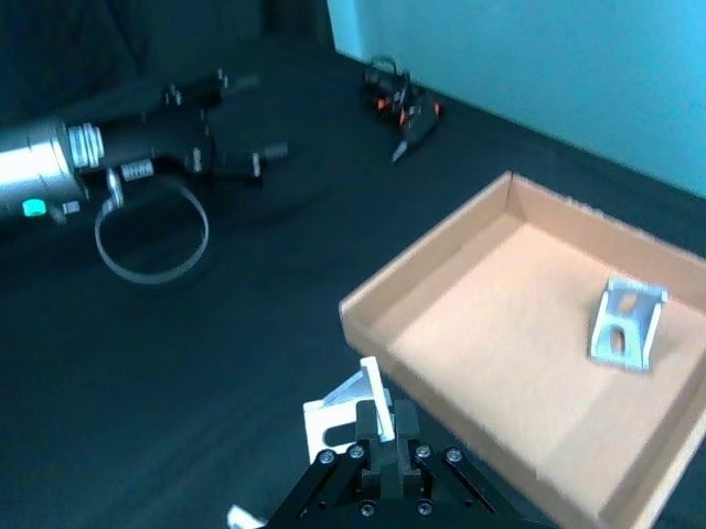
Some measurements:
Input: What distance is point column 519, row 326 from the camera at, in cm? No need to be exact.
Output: Maybe 32 cm.
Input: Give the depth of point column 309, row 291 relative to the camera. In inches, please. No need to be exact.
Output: It's about 14 in away.
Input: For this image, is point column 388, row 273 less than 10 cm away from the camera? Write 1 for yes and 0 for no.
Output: 0
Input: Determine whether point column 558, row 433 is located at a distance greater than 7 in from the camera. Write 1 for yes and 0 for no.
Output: 1
